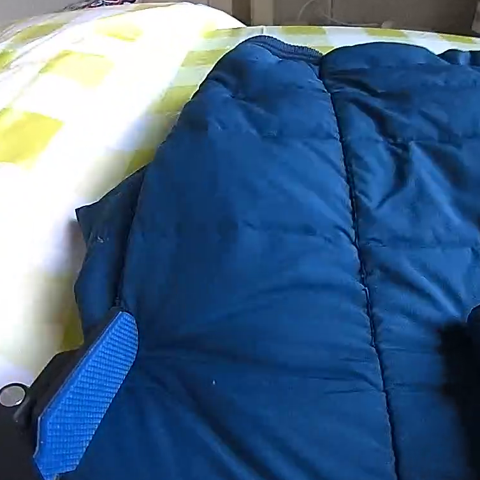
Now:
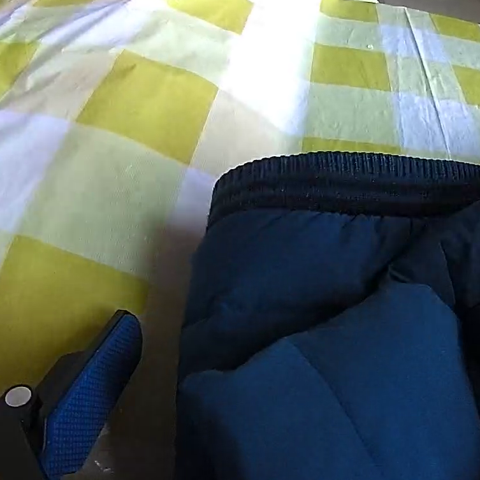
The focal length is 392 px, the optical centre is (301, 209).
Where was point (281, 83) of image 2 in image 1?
[149, 64]
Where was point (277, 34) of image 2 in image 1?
[153, 43]
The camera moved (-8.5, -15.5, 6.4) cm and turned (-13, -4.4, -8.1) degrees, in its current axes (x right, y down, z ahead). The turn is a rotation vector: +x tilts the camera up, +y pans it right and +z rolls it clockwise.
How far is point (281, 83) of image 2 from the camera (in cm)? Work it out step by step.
Same point in image 1: (149, 64)
Lens distortion: too large to triangulate
Depth ≈ 25.4 cm
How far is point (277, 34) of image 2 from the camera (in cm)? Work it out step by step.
Same point in image 1: (153, 43)
Lens distortion: too large to triangulate
Depth ≈ 28.3 cm
